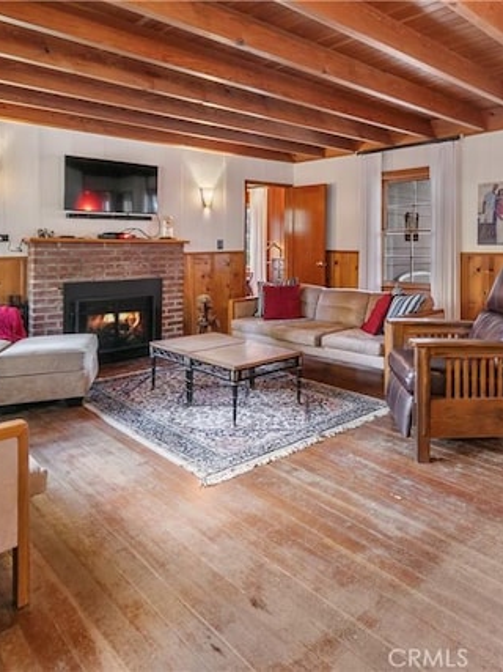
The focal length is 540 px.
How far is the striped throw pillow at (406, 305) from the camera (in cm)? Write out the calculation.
Edges: (386, 318), (424, 295)
Real span ≈ 39.5 cm
Apparent span = √((424 − 386)² + (318 − 295)²) = 44 px
Distance = focal length × real span / apparent span = 540 × 39.5 / 44 = 484.8 cm
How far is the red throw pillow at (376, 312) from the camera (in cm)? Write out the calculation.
Edges: (391, 293), (369, 334)
Real span ≈ 42.5 cm
Apparent span = √((391 − 369)² + (334 − 293)²) = 47 px
Distance = focal length × real span / apparent span = 540 × 42.5 / 47 = 488.3 cm
